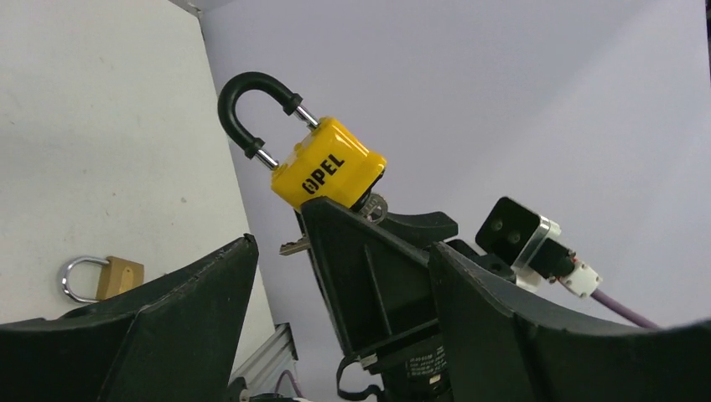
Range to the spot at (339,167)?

16.1 cm

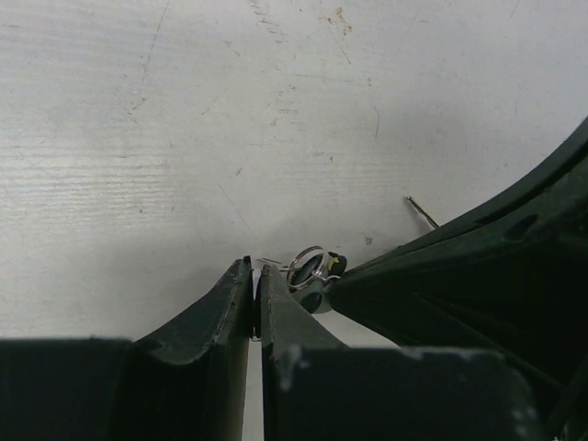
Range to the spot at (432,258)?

12.4 cm

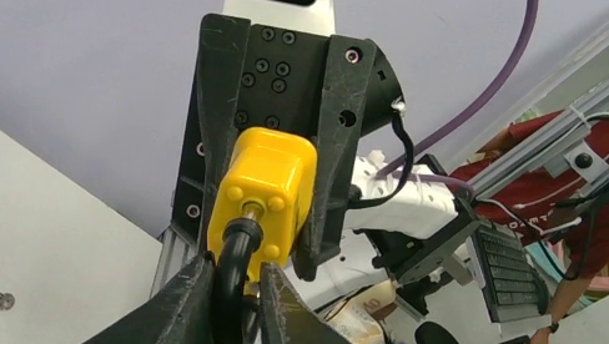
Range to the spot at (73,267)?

69.5 cm

